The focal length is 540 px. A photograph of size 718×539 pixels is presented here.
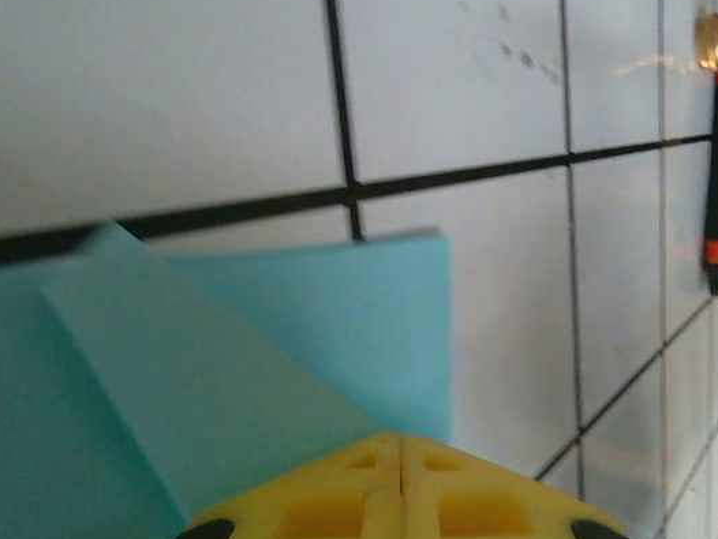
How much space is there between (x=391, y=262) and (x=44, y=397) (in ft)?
0.222

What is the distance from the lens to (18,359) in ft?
0.229

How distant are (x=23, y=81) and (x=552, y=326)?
15.4 centimetres

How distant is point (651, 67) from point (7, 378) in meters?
0.255

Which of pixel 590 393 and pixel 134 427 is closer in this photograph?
pixel 134 427

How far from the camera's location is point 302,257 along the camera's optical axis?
9.9 cm

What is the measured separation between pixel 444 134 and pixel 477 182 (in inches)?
0.70

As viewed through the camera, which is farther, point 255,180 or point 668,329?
point 668,329

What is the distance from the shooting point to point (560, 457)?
0.184 meters

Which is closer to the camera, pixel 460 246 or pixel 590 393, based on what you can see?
pixel 460 246

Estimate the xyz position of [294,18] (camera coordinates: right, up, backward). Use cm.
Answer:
(-1.1, 4.4, -9.6)

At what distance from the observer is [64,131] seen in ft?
0.235

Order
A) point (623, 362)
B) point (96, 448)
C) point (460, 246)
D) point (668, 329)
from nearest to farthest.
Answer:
point (96, 448) → point (460, 246) → point (623, 362) → point (668, 329)

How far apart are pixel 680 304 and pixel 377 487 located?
0.883ft

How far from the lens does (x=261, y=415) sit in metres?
0.085

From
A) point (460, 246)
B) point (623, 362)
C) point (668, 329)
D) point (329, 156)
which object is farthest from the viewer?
point (668, 329)

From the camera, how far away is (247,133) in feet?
0.298

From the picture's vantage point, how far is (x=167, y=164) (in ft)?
0.267

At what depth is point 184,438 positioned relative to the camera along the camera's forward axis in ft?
0.266

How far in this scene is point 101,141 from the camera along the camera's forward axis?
7.5 centimetres

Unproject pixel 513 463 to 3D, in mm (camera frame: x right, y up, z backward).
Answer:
(47, -59, -161)

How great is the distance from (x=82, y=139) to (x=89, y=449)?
0.042 metres

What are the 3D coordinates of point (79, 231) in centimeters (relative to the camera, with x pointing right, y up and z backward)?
(-3.7, 0.5, -7.4)
